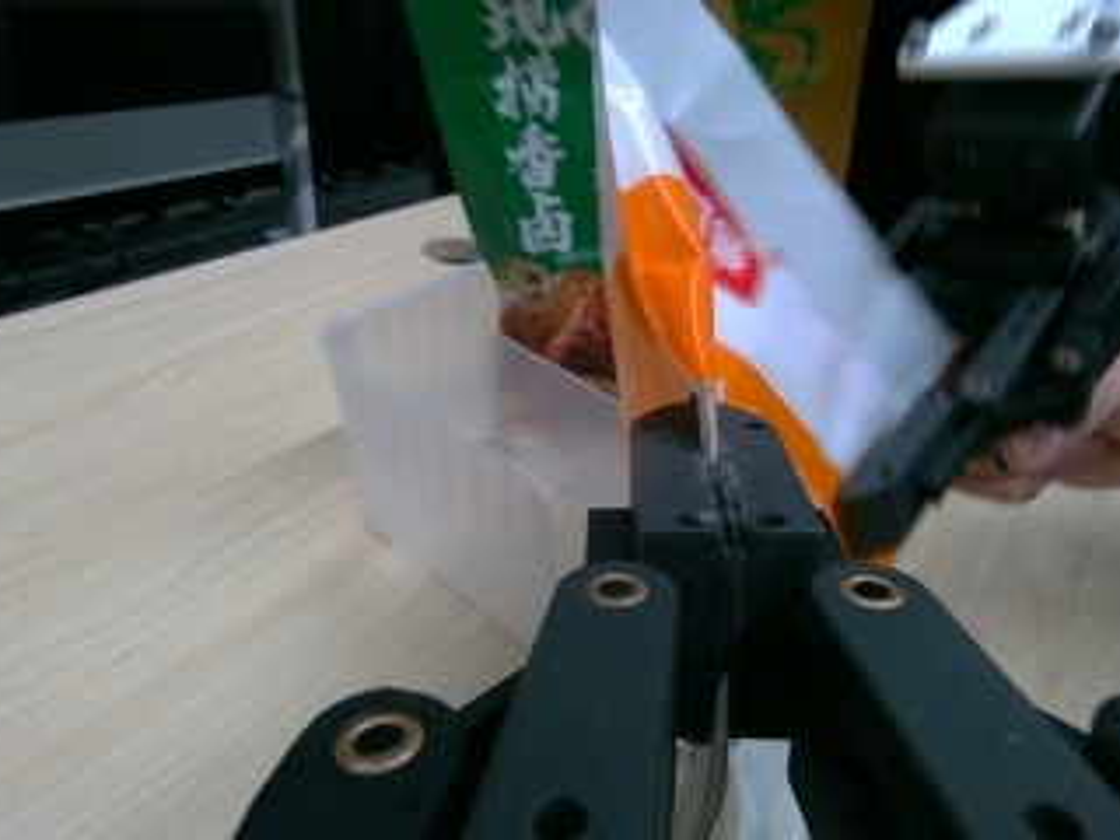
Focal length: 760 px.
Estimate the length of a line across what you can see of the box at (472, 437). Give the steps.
Actual span ~ 10.2 cm
Edges: (380, 531), (548, 362)
Apparent span = sqrt((548 - 380)**2 + (531 - 362)**2) = 238 px
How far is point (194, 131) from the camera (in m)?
1.708
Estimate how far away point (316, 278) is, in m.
0.498
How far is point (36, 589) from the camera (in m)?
0.280
